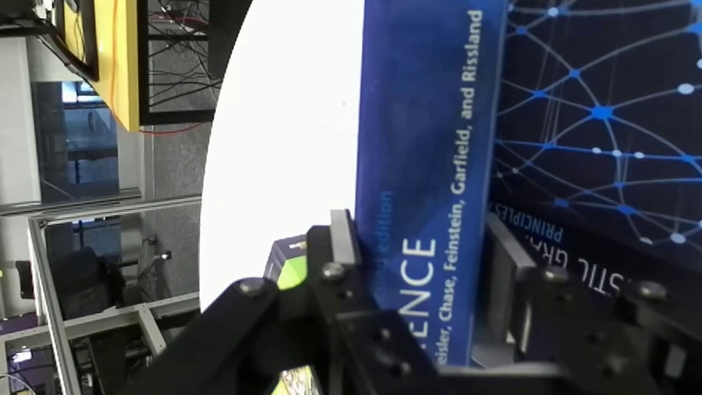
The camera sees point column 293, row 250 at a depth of 520 mm.
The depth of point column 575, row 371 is 92 mm.
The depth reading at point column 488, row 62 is 133 mm.
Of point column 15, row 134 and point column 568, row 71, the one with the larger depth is point column 15, row 134.
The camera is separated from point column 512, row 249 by 142 mm.
